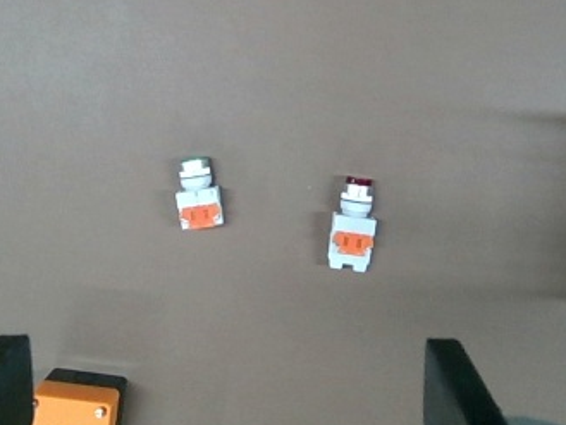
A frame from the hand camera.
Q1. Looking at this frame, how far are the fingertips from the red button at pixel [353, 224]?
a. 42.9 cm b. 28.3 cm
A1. a

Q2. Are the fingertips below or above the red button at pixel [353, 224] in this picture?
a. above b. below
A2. b

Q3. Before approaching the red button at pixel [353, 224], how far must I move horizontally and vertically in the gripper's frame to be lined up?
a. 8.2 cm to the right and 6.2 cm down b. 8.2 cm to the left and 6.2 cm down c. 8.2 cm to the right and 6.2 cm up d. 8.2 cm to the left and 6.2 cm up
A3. a

